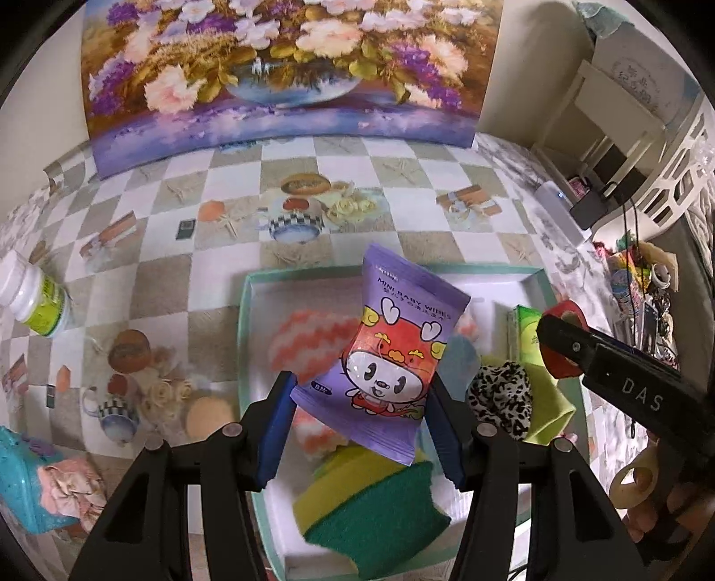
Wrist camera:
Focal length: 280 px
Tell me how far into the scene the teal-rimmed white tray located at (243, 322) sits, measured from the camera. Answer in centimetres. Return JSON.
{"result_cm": 17.6}

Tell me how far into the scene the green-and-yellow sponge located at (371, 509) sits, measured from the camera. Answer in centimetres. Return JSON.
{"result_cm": 10.4}

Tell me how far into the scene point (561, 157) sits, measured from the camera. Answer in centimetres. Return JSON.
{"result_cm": 46.8}

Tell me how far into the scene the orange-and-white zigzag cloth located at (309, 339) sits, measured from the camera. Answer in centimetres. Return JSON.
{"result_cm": 15.9}

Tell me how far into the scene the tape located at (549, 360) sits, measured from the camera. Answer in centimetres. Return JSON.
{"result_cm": 14.0}

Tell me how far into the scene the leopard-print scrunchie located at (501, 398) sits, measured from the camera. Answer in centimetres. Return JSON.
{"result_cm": 17.1}

